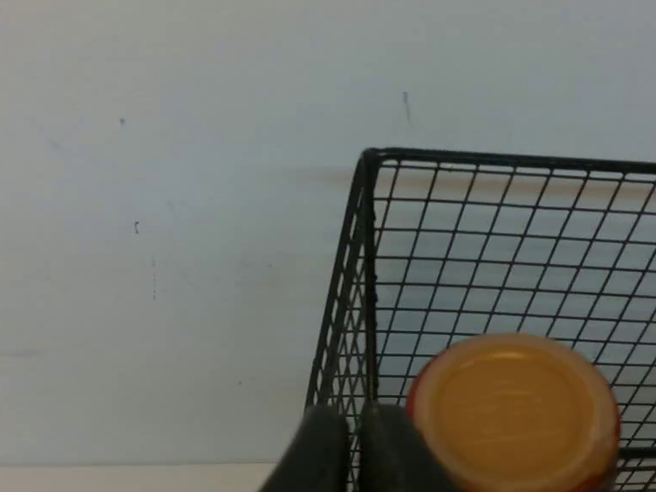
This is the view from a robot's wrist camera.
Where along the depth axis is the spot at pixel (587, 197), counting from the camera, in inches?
13.0
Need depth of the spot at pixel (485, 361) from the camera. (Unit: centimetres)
13.1
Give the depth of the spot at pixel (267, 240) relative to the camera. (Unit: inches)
13.0
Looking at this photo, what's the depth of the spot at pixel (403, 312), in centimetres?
35.9
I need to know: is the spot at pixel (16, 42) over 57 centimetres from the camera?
No.
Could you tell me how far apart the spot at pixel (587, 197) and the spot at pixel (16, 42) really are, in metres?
0.231
